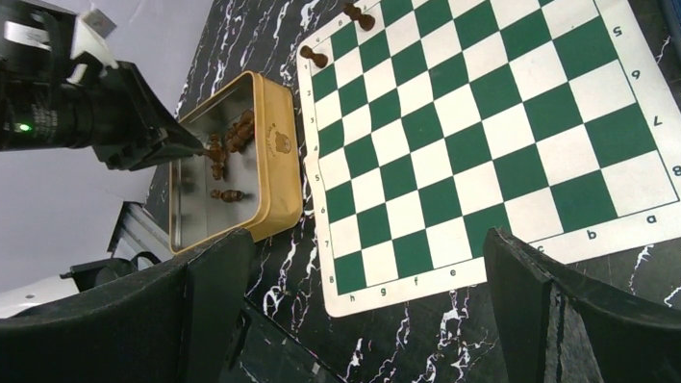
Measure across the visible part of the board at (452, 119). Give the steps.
Physical size ≈ 33.7 cm
Endpoints: (308, 153), (659, 71)
Apparent size = √((659 - 308)² + (153 - 71)²) = 360 px
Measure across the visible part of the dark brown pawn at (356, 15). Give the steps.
Physical size ≈ 3.8 cm
Endpoints: (343, 7), (372, 26)
Apparent size = √((372 - 343)² + (26 - 7)²) = 35 px
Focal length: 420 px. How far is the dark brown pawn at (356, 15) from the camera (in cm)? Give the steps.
Distance from the camera = focal length × physical size / apparent size = 420 × 3.8 / 35 = 45.6 cm
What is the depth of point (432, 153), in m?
0.379
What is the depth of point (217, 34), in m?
0.654
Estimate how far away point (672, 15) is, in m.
0.250
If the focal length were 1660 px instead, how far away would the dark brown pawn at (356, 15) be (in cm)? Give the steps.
Distance from the camera = focal length × physical size / apparent size = 1660 × 3.8 / 35 = 180.2 cm
